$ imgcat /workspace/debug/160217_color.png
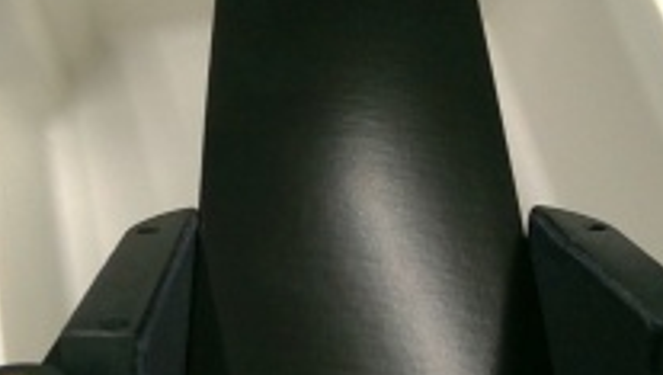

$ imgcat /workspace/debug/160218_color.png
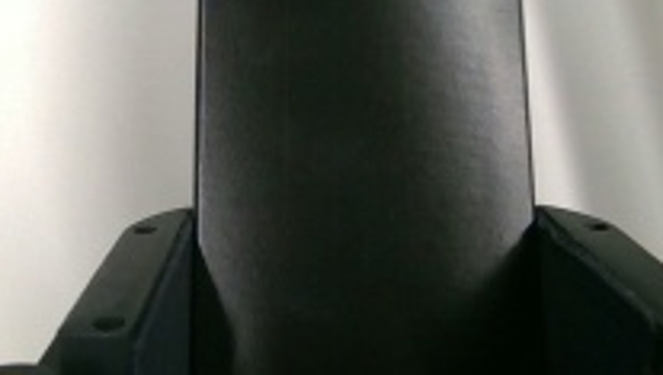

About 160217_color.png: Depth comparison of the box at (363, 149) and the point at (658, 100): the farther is the point at (658, 100).
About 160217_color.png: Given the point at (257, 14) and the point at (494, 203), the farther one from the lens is the point at (257, 14).
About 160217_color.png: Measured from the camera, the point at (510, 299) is 0.094 m away.
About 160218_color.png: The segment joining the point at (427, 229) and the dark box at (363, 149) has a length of 0.014 m.
